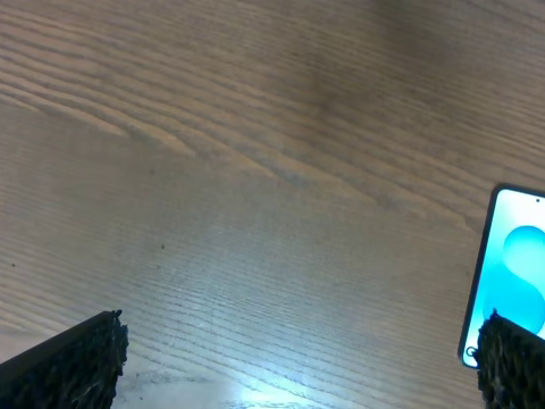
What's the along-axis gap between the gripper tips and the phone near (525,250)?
The phone near (525,250) is 19.6 centimeters ahead.
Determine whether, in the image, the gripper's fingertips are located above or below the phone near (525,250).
The gripper's fingertips appear below the phone near (525,250) in the image.
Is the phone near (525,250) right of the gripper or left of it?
Right, no doubt.
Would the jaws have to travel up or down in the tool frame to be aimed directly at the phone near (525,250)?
It's down.
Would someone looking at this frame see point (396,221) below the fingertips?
No.
